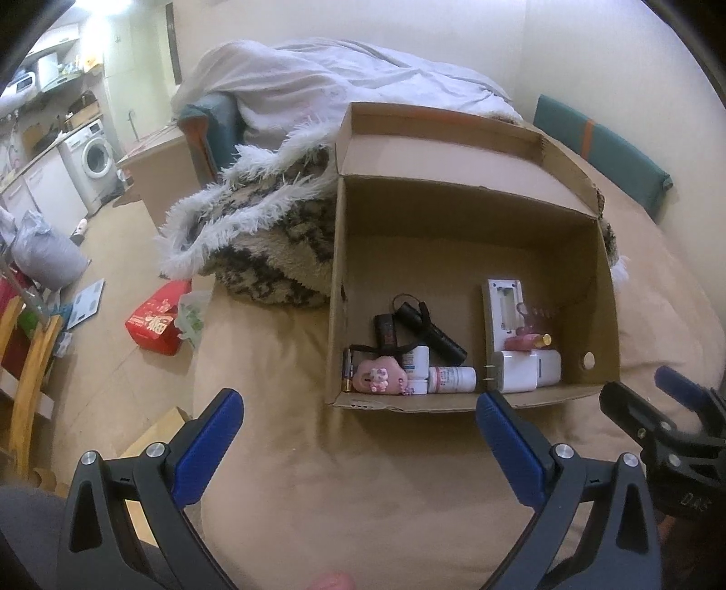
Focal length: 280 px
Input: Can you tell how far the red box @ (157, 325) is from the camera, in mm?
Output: 736 mm
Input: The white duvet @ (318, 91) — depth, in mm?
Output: 416 mm
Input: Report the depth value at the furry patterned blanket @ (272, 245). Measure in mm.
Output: 287 mm
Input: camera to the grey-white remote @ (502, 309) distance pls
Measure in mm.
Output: 277 mm
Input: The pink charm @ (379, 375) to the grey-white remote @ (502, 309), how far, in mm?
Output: 152 mm
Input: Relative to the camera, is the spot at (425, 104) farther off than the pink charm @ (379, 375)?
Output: yes
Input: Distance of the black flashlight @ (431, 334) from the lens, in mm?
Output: 276 mm
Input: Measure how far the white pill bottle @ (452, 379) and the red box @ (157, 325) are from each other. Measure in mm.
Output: 891 mm
